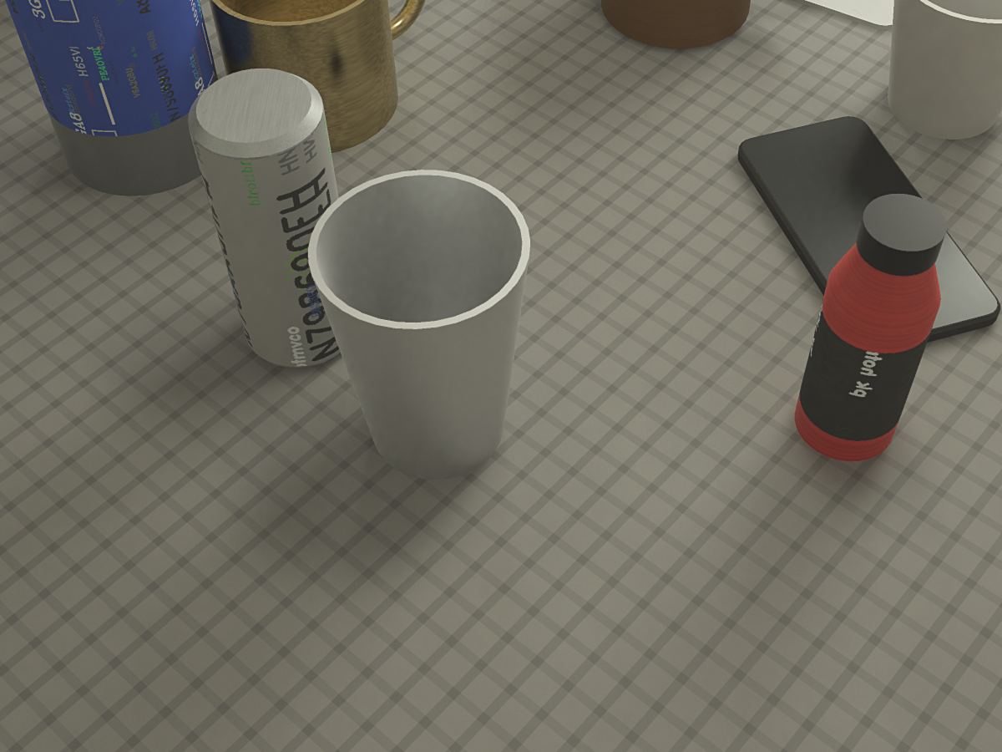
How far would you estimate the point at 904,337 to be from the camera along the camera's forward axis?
49.1 cm

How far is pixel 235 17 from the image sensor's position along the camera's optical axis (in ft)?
2.057

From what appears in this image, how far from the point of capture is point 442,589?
51.9cm

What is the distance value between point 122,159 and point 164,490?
19.1cm

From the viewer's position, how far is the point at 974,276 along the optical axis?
0.608 meters

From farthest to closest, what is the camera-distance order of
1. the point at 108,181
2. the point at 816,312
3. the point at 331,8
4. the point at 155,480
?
1. the point at 331,8
2. the point at 108,181
3. the point at 816,312
4. the point at 155,480

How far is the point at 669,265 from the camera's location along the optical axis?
629 mm

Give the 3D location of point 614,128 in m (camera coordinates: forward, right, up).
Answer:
(0.693, 0.061, 0.133)

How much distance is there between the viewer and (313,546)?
533 millimetres

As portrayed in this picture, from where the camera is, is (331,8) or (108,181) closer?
(108,181)

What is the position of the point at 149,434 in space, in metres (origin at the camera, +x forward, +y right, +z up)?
(0.572, -0.156, -0.026)

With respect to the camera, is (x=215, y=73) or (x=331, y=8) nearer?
(x=215, y=73)

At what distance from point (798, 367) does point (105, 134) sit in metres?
0.354

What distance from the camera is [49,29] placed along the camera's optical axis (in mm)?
592

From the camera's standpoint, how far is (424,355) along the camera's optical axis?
0.472 meters

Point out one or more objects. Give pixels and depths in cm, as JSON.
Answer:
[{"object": "cup", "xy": [421, 276], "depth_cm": 54.4}]

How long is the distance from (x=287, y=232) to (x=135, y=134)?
0.161 meters

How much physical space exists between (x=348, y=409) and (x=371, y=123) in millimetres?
185
